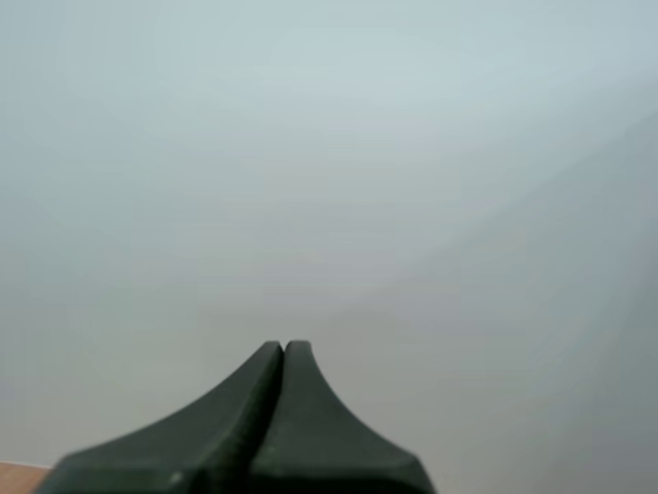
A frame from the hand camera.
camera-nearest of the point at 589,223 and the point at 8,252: the point at 589,223
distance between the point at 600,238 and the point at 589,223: 23 millimeters
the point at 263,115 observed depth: 504 millimeters
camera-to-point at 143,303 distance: 554 millimeters
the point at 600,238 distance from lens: 483 millimeters
